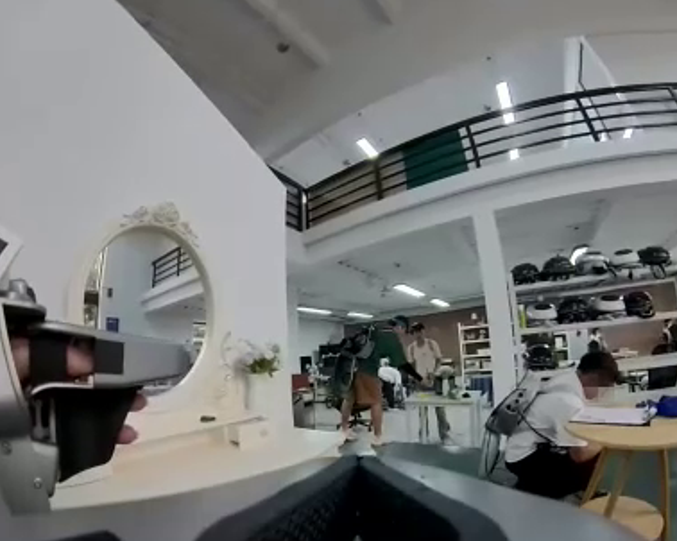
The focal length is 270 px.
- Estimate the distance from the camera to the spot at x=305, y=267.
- ~4.15m
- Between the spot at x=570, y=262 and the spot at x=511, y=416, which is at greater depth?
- The spot at x=570, y=262
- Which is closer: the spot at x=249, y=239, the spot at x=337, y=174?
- The spot at x=249, y=239
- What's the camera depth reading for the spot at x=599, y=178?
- ~1.90m
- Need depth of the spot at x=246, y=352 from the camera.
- ~1.10m
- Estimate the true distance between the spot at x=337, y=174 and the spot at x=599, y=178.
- ~3.33m
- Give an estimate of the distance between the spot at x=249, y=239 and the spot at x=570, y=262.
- ~2.71m
